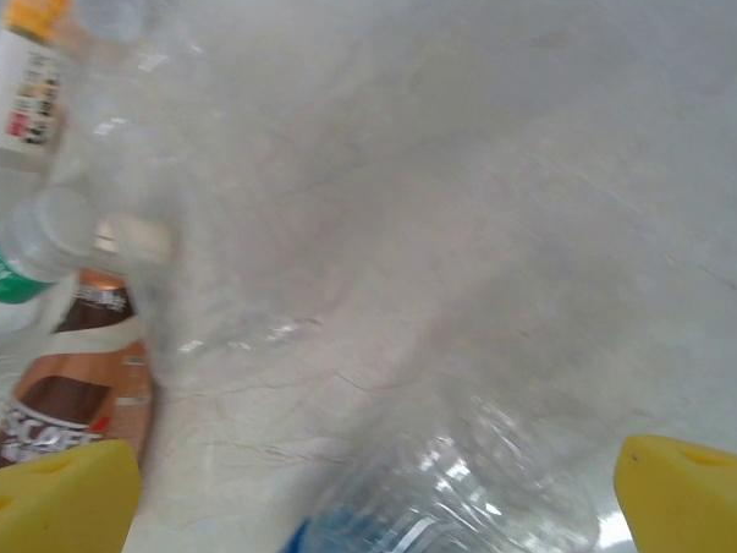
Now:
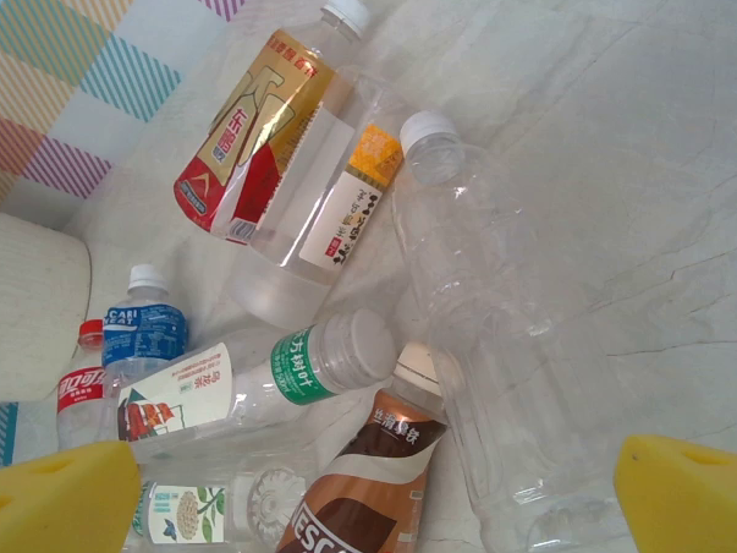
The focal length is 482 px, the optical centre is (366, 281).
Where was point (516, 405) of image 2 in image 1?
[224, 258]
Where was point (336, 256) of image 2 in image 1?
[27, 136]
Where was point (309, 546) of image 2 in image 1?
[13, 431]
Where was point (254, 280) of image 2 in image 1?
out of view
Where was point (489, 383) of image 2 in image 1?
[201, 243]
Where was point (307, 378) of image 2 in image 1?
[4, 270]
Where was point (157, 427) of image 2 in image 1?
out of view
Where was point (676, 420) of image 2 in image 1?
[344, 239]
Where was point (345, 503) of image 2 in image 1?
[50, 382]
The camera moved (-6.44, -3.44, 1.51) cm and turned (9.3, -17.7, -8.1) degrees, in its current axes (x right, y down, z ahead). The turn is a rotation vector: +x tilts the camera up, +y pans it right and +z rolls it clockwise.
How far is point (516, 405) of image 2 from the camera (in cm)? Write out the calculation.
Same point in image 1: (224, 258)
Lens distortion: small
Corrected for the turn = (224, 258) rotated by (-9.3, 17.7, 8.1) degrees = (375, 327)
Parallax in x = 375 - 516 = -141 px
Pixels from centre = 375 - 366 = 9 px
Depth = (focal length * move right - pixels from centre * move ahead) / parallax = (482 * (-6.44) - 9 * 1.51) / (-141) = (-3104.08 - 13.59) / (-141) = -3117.67 / (-141) = 22.1 cm
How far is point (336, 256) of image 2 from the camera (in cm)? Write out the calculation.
Same point in image 1: (27, 136)
Lens distortion: small
Corrected for the turn = (27, 136) rotated by (-9.3, 17.7, 8.1) degrees = (236, 203)
Parallax in x = 236 - 336 = -100 px
Pixels from centre = 236 - 366 = -130 px
Depth = (focal length * move right - pixels from centre * move ahead) / parallax = (482 * (-6.44) - (-130) * 1.51) / (-100) = (-3104.08 - (-196.3)) / (-100) = -2907.78 / (-100) = 29.1 cm
